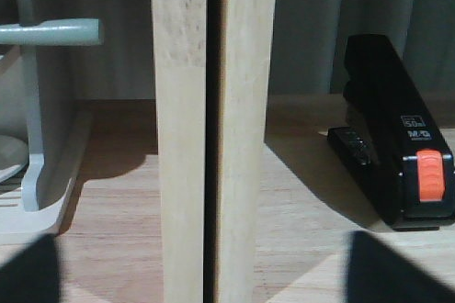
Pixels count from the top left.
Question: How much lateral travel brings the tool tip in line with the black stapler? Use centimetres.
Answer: Right 12.3 centimetres

